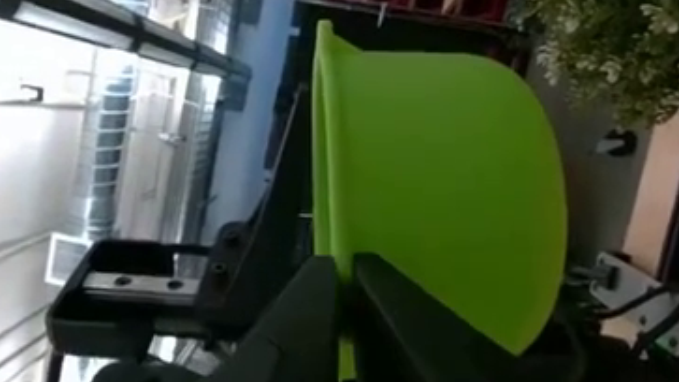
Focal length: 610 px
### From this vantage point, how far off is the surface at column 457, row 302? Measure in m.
0.116 m

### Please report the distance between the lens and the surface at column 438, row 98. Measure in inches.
5.0 in

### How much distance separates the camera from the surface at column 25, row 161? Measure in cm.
350.7 cm

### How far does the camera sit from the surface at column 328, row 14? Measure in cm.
450.9 cm

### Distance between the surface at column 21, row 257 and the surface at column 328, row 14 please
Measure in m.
2.741 m

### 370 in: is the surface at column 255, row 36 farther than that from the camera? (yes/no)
no

